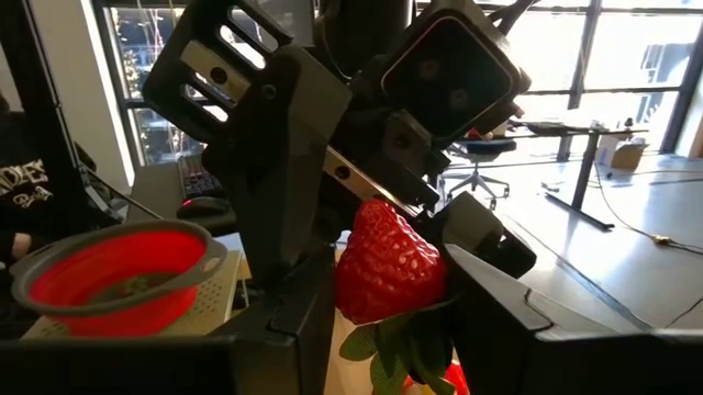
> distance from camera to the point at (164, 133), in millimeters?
3400 mm
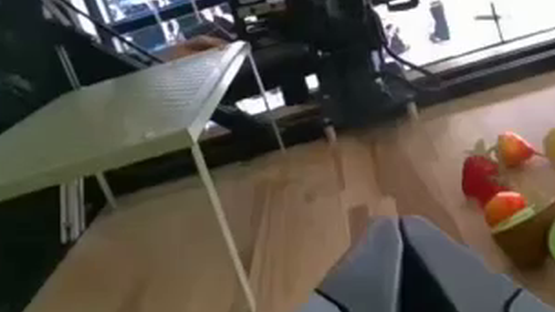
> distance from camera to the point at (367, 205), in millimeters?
545 mm
